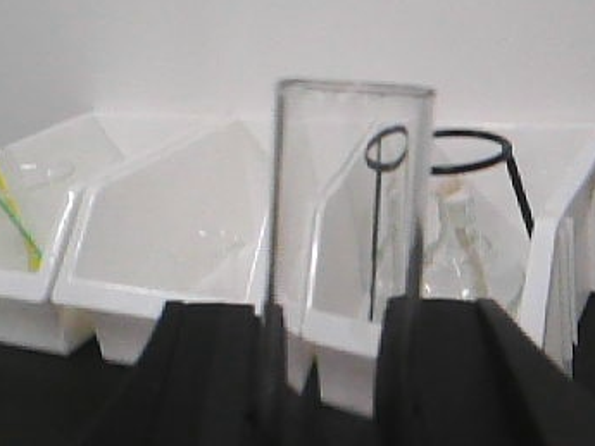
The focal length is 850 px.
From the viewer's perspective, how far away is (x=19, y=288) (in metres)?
0.575

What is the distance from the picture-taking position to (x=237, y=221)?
0.708 meters

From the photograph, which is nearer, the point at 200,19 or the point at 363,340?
the point at 363,340

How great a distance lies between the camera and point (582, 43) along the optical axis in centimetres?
57.1

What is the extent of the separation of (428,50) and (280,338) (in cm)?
54.1

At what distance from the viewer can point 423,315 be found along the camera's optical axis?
0.370 ft

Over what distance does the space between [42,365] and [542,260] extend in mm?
348

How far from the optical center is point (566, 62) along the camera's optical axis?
580mm

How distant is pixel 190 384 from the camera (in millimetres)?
102

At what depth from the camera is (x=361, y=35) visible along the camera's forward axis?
64.6cm

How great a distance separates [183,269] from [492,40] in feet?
0.928

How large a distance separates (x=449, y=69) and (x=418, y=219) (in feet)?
1.720

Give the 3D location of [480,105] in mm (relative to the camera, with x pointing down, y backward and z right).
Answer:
(-86, -621, 135)

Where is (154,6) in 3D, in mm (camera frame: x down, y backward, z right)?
(-188, -730, -124)

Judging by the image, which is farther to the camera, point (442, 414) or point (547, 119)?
point (547, 119)

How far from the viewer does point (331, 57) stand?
26.20 inches

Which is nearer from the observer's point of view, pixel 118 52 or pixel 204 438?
pixel 204 438
